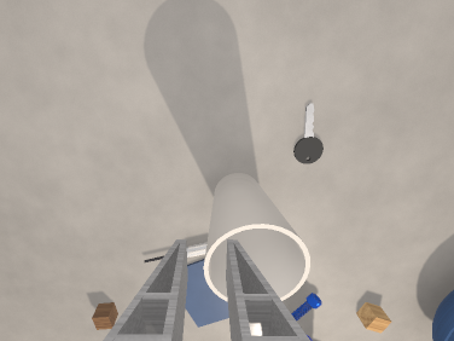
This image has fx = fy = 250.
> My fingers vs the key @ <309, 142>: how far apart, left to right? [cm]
9.4 centimeters right.
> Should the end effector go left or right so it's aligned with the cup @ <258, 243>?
Right.
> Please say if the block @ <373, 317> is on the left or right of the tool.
Right.
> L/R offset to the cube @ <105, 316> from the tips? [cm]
11.9 centimeters left.
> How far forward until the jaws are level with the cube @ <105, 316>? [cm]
13.7 centimeters.
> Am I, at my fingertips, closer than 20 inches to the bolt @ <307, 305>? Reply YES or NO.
YES.
